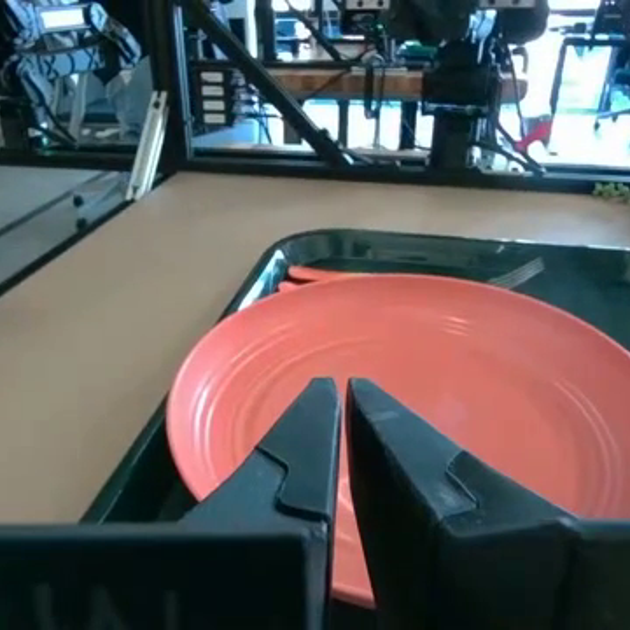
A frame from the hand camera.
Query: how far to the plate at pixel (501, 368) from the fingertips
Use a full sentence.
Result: Measured at the fingertips, my distance to the plate at pixel (501, 368) is 10.3 inches.
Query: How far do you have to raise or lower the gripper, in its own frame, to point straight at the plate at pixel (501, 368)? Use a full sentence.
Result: The TCP, moving up or down in gripper coordinates to center on the plate at pixel (501, 368), needs to go 3.8 inches down.
